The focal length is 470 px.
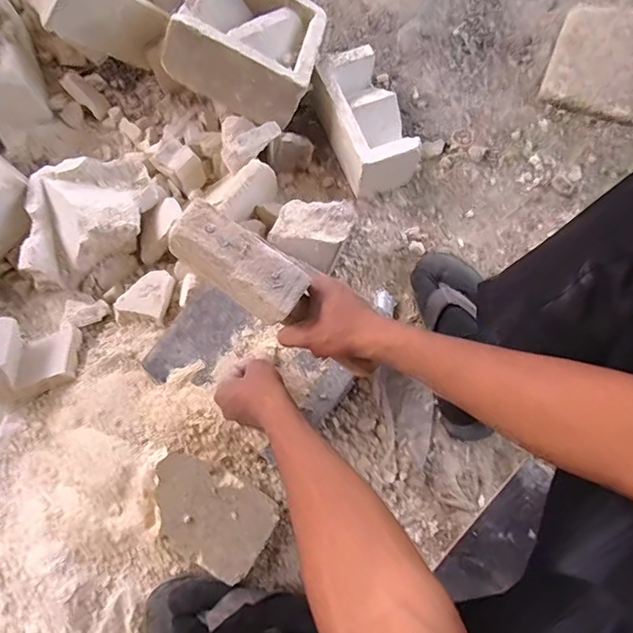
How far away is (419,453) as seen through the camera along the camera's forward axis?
643 mm

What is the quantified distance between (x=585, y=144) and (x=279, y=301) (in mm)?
626

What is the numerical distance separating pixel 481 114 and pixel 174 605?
2.746ft

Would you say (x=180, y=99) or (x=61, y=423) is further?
(x=180, y=99)

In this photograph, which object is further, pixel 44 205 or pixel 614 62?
pixel 614 62

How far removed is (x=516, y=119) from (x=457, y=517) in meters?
0.63

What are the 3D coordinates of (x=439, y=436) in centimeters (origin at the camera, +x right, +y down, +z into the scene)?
(17.1, 16.6, 65.0)

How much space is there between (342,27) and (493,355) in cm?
73.6

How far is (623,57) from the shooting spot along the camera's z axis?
2.475 feet

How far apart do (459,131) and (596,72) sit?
0.23m

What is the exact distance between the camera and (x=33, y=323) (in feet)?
2.32

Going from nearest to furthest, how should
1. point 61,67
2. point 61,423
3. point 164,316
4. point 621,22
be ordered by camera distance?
point 61,423 < point 164,316 < point 621,22 < point 61,67

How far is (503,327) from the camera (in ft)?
1.69

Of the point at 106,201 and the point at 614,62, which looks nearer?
the point at 106,201

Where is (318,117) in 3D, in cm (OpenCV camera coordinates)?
(0.3, -34.3, 80.8)

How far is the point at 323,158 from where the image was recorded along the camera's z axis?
2.627 feet

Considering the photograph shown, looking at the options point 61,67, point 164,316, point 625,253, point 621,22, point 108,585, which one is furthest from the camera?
point 61,67

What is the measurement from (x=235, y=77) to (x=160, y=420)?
490mm

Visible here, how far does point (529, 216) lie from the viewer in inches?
29.56

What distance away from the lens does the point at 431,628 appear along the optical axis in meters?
0.26

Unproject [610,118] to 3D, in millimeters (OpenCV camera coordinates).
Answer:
(474, -319, 755)

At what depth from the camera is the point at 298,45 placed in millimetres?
735

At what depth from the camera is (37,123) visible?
798mm
